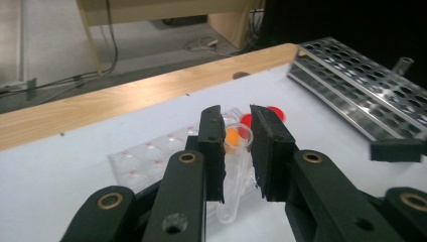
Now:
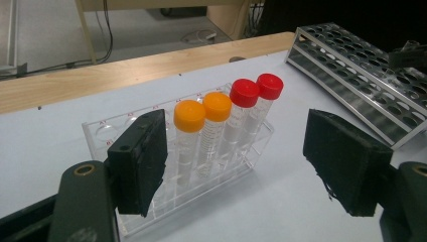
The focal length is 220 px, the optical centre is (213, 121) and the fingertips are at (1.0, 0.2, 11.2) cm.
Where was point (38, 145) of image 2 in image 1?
[65, 171]
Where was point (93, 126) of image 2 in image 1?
[116, 155]
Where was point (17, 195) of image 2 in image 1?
[50, 218]
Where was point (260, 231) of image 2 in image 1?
out of view
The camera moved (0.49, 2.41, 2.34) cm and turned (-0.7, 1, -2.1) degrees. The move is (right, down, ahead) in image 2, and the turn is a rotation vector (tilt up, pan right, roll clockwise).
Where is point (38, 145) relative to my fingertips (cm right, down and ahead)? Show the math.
In image 1: (65, 171)
Lens distortion: small
Without the rotation = (65, 171) rotated by (0.7, -1, 2.1) degrees = (58, 163)
Shift in x = 58 - 38 = 20 px
Pixels from centre = 58 - 213 = -155 px
Depth = (focal length × move right - pixels from centre × move ahead) / shift = (220 × 0.49 - (-155) × 2.34) / 20 = (107.8 - (-362.7)) / 20 = 470.5 / 20 = 23.5 cm
Right of the camera ≈ -18.9 cm
Down from the camera ≈ 2.7 cm
Offset = (right, down, depth) - fingertips = (-18.9, 2.7, 23.5) - (1.0, 0.2, 11.2) = (-19.9, 2.5, 12.3) cm
Between the fingers? no
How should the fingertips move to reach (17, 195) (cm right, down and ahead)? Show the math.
In image 1: (50, 218)
Lens distortion: small
Without the rotation = (50, 218) rotated by (0.7, -1, 2.1) degrees = (41, 210)
Shift in x = 41 - 17 = 24 px
Pixels from centre = 41 - 213 = -172 px
Depth = (focal length × move right - pixels from centre × move ahead) / shift = (220 × 0.49 - (-172) × 2.34) / 24 = (107.8 - (-402.48)) / 24 = 510.28 / 24 = 21.3 cm
Right of the camera ≈ -19.2 cm
Down from the camera ≈ 7.2 cm
Offset = (right, down, depth) - fingertips = (-19.2, 7.2, 21.3) - (1.0, 0.2, 11.2) = (-20.2, 7.0, 10.1) cm
Between the fingers? no
